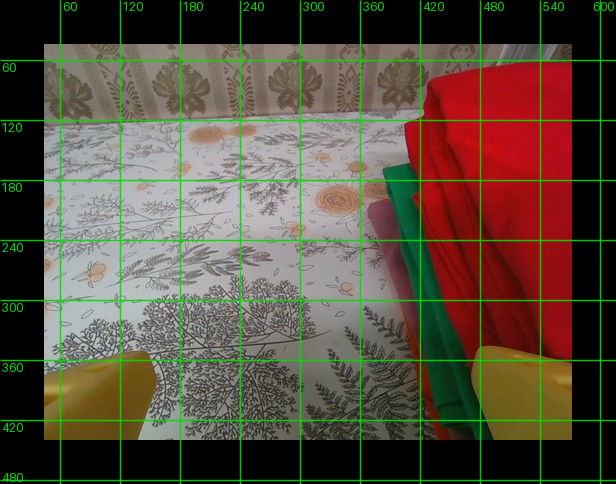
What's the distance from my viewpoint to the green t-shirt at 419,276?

168 millimetres

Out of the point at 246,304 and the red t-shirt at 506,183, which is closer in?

the red t-shirt at 506,183

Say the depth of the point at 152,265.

229 millimetres

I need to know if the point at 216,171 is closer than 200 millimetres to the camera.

nope

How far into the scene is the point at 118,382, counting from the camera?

78 millimetres

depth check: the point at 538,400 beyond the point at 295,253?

nope

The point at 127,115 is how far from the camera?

409 millimetres

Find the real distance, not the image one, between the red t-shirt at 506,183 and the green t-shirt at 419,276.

64 millimetres

